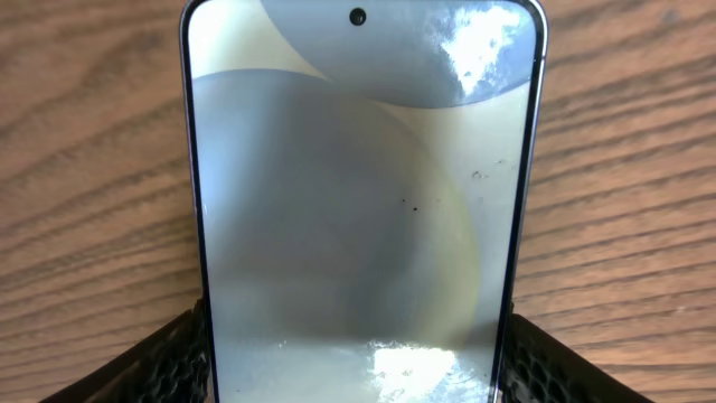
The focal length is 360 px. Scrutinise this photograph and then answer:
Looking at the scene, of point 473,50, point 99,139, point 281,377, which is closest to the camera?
point 473,50

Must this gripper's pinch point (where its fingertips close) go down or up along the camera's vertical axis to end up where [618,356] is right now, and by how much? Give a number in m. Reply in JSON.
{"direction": "down", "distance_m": 0.018}

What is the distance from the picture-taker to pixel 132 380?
0.062 metres

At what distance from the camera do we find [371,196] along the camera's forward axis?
8.1cm

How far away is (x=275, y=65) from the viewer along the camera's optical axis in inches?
2.95

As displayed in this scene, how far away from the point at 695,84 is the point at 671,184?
2.8 cm

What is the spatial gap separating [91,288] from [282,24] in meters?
0.116

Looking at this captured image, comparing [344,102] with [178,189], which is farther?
[178,189]

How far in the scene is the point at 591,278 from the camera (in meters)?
0.114

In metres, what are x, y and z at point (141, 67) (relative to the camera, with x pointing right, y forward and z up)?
(-0.065, 0.107, 0.040)

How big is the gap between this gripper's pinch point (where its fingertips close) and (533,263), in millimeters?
61

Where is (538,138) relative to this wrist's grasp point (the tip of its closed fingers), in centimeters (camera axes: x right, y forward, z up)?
(5.3, 1.0, 5.2)

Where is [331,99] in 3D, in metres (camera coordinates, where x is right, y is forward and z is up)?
(-0.006, 0.076, 0.021)

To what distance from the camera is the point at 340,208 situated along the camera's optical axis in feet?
0.271

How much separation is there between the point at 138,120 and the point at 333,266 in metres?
0.078

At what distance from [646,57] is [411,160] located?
0.251 feet

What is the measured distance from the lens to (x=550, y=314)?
0.118 m

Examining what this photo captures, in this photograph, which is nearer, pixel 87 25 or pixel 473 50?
pixel 473 50

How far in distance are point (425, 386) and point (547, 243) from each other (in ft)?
0.189

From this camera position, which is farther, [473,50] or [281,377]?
[281,377]

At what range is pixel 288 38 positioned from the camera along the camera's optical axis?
0.073m

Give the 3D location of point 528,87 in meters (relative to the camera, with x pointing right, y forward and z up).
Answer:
(0.035, 0.074, 0.023)

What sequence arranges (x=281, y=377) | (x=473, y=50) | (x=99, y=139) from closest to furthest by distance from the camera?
(x=473, y=50)
(x=281, y=377)
(x=99, y=139)

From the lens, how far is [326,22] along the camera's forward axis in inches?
2.86

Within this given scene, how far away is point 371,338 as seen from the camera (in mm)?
90

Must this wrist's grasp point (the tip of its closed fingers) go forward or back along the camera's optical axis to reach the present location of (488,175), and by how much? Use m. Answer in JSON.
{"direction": "back", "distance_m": 0.017}

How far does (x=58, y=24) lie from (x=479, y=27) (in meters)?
0.118
